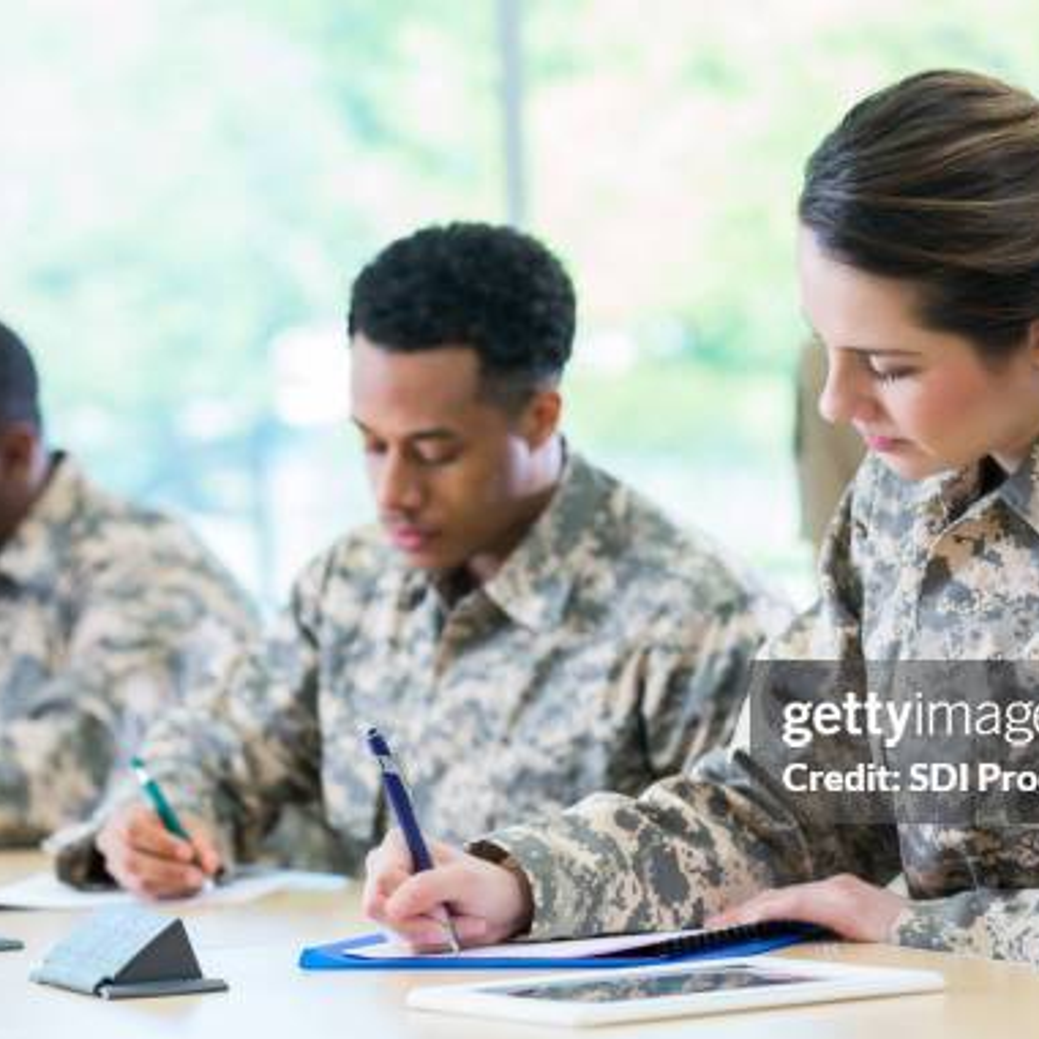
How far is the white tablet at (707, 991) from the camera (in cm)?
349.2
